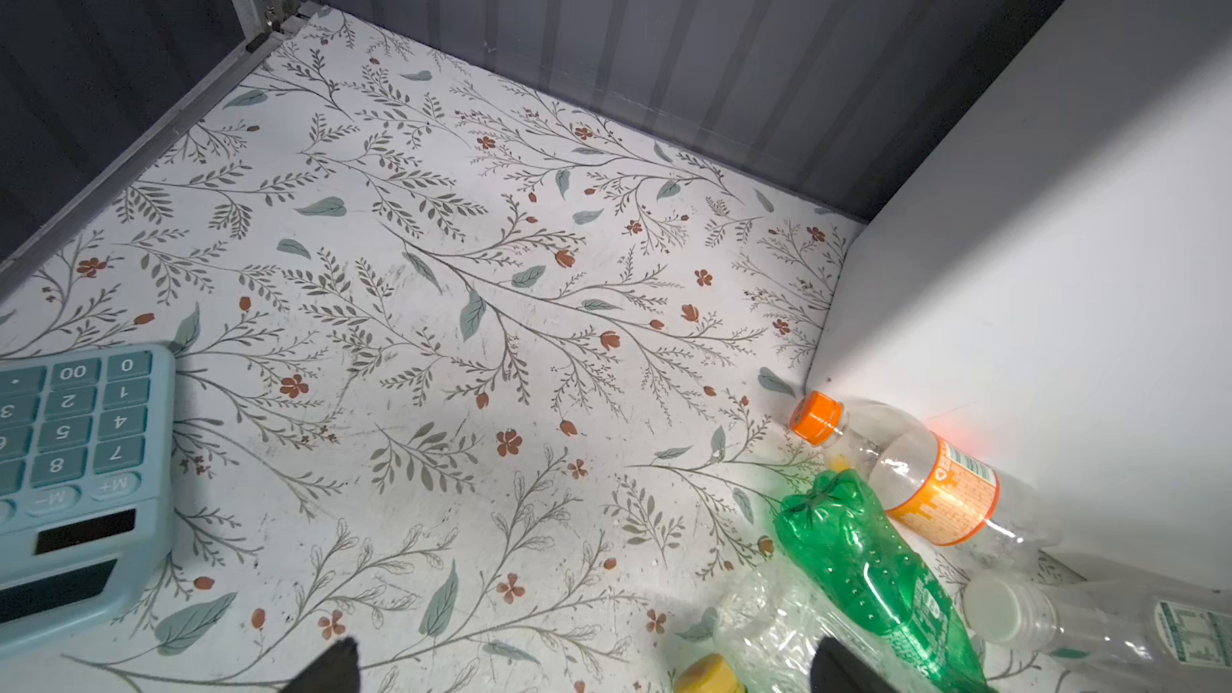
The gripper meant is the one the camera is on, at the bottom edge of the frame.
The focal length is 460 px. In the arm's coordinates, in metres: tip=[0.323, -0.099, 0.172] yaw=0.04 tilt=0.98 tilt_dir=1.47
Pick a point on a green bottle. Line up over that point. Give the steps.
Green bottle: at (837, 534)
Spot straight below the gripper: (509, 674)
Offset right in the picture ≈ 0.173 m
Offset up in the picture ≈ 0.063 m
Picture right, in the arm's axes = (cos(yaw), sin(yaw)) = (cos(0.04), sin(0.04)) = (0.999, 0.040)
Picture up, in the arm's axes = (-sin(yaw), cos(yaw)) = (-0.040, 0.999)
Move = offset right * picture right + offset up * picture up = 0.173 * (0.999, 0.040) + 0.063 * (-0.040, 0.999) = (0.170, 0.070) m
Goal = tip + move = (0.323, -0.099) + (0.170, 0.070) = (0.493, -0.029) m
Length of the move = sqrt(0.170^2 + 0.070^2) = 0.184 m
Already lined up (within 0.02 m)? 0.184 >= 0.02, so no
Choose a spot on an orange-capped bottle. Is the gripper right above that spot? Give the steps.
Orange-capped bottle: at (963, 505)
Spot straight below the gripper: (509, 674)
Offset right in the picture ≈ 0.255 m
Offset up in the picture ≈ 0.080 m
Picture right, in the arm's axes = (cos(yaw), sin(yaw)) = (cos(0.04), sin(0.04)) = (0.999, 0.040)
Picture up, in the arm's axes = (-sin(yaw), cos(yaw)) = (-0.040, 0.999)
Move = offset right * picture right + offset up * picture up = 0.255 * (0.999, 0.040) + 0.080 * (-0.040, 0.999) = (0.252, 0.090) m
Goal = tip + move = (0.323, -0.099) + (0.252, 0.090) = (0.575, -0.009) m
Length of the move = sqrt(0.252^2 + 0.090^2) = 0.268 m
Lined up (within 0.02 m)? 0.268 >= 0.02, so no
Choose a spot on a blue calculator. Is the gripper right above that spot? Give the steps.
Blue calculator: at (52, 435)
Spot straight below the gripper: (509, 674)
Offset right in the picture ≈ -0.220 m
Offset up in the picture ≈ 0.092 m
Picture right, in the arm's axes = (cos(yaw), sin(yaw)) = (cos(0.04), sin(0.04)) = (0.999, 0.040)
Picture up, in the arm's axes = (-sin(yaw), cos(yaw)) = (-0.040, 0.999)
Move = offset right * picture right + offset up * picture up = -0.220 * (0.999, 0.040) + 0.092 * (-0.040, 0.999) = (-0.223, 0.083) m
Goal = tip + move = (0.323, -0.099) + (-0.223, 0.083) = (0.100, -0.016) m
Length of the move = sqrt((-0.223)^2 + 0.083^2) = 0.238 m
Lined up (within 0.02 m)? 0.238 >= 0.02, so no
